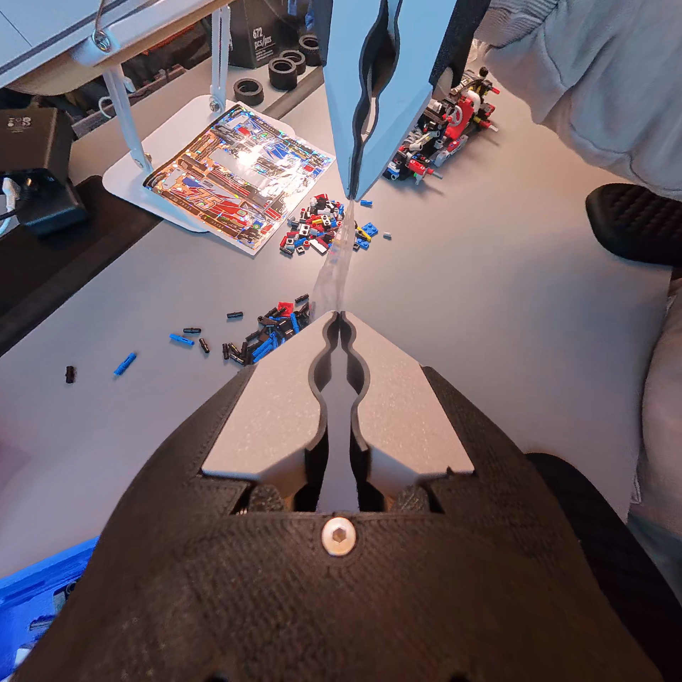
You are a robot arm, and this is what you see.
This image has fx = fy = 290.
How far back from the lens is pixel (10,117)?
1) 56.8 centimetres
2) 17.9 centimetres
3) 101.1 centimetres
4) 31.9 centimetres
Answer: 4)
Could you work out the distance between pixel (599,16) and pixel (310,96)?
1) 38.7 centimetres
2) 63.3 centimetres
3) 14.5 centimetres
4) 23.6 centimetres
Answer: 1)
what depth is pixel (599,16) at
1) 11.1 centimetres
2) 6.6 centimetres
3) 4.0 centimetres
4) 18.6 centimetres
Answer: 4)
How far away does pixel (199,172) sit from the point where this was shot?
1) 78.2 centimetres
2) 169.3 centimetres
3) 16.7 centimetres
4) 36.2 centimetres
Answer: 4)
how far between pixel (526,577) and pixel (10,117)
1) 90.7 centimetres
2) 56.2 centimetres
Answer: 2)
